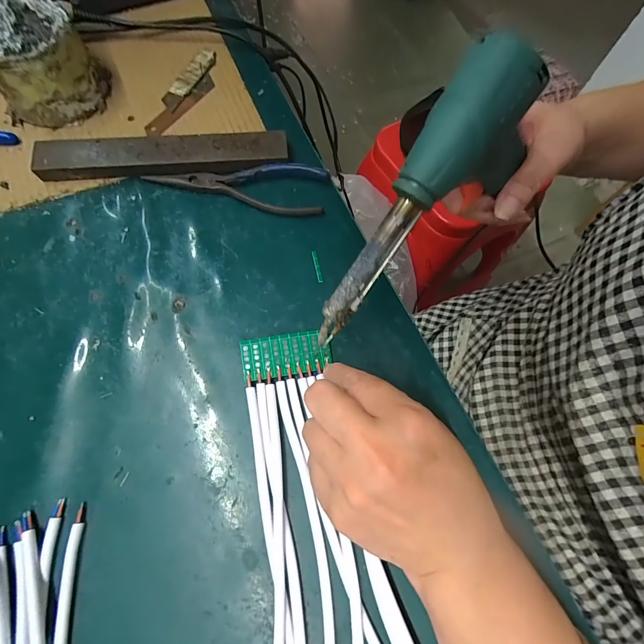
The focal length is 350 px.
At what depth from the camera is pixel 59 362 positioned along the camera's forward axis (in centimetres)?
24.9

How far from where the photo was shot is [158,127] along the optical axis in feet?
1.066

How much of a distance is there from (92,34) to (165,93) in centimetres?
10.3

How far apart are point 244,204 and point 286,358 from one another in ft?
0.464

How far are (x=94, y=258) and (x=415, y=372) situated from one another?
266 mm

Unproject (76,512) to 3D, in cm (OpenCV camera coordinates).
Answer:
(-15.3, 11.8, 21.7)

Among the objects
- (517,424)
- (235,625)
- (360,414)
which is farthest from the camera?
(517,424)

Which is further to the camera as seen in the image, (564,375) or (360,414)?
(564,375)

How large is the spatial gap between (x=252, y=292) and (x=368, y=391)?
129 millimetres

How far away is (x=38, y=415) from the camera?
0.236 meters

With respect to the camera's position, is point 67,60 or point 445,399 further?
point 67,60

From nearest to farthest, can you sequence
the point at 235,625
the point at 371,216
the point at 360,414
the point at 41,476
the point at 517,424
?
the point at 360,414 < the point at 235,625 < the point at 41,476 < the point at 517,424 < the point at 371,216

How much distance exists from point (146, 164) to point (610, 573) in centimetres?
45.4

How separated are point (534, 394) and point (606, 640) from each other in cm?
16.7

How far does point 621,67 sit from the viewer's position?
3.824 feet

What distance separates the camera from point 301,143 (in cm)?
32.6

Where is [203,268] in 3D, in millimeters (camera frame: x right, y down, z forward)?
(-95, -43, 280)

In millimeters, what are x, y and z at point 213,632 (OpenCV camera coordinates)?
(-62, 177, 199)

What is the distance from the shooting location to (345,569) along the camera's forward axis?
0.210 metres

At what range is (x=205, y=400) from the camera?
24.5cm

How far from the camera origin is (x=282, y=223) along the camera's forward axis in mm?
297

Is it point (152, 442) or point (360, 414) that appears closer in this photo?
point (360, 414)

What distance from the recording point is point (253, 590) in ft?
0.675
